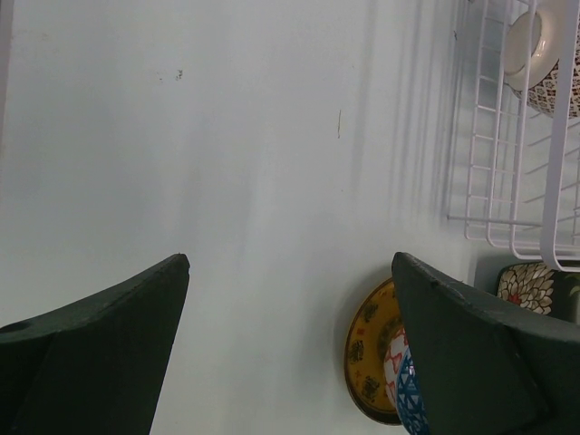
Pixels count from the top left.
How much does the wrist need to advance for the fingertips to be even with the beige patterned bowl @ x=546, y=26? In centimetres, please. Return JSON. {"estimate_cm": 21.1}
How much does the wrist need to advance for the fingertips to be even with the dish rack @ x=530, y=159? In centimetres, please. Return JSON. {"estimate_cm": 23.5}
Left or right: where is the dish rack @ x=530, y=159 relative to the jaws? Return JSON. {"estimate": "right"}
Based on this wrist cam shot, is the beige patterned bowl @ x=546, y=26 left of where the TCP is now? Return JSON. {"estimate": false}
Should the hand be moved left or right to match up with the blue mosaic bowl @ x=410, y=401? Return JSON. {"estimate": "right"}
